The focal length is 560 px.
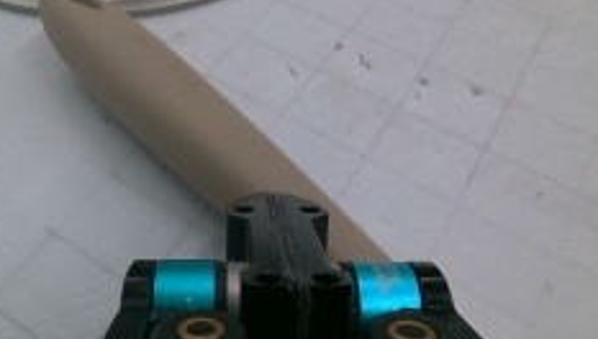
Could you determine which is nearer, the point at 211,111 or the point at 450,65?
the point at 211,111

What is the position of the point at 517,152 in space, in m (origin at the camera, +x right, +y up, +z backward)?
(0.054, 0.004, -0.149)

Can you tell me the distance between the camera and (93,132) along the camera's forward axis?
13.4 centimetres

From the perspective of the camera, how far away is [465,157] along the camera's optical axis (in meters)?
0.145

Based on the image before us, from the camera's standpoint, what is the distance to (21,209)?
0.388 feet

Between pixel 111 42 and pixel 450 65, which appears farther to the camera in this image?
pixel 450 65

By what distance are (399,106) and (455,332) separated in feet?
0.303

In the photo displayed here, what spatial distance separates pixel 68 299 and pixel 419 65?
112 mm

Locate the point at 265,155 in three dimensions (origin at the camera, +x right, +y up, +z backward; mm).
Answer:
(-7, 3, -111)

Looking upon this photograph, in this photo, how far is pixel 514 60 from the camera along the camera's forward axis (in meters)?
0.170

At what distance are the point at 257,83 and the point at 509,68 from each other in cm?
7.1

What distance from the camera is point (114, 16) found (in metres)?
0.135

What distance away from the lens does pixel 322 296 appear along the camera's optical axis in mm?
70

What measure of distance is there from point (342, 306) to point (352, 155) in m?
0.074

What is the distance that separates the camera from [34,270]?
0.110 metres

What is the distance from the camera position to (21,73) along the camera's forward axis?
142 millimetres
